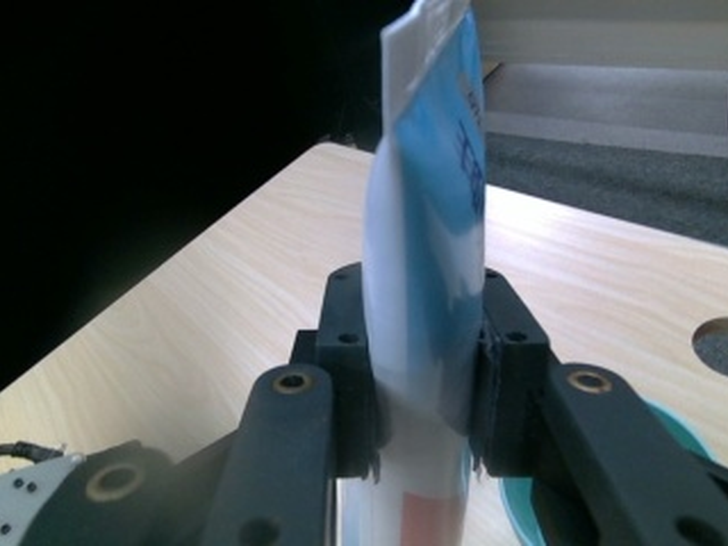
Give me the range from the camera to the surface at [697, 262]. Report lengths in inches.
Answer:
14.8 in
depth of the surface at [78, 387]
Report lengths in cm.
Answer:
51.5 cm
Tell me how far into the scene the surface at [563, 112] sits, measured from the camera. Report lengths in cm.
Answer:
175.4 cm
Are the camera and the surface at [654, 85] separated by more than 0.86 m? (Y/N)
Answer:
Y
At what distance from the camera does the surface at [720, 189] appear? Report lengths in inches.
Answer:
50.1 in
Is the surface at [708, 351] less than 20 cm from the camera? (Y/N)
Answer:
N
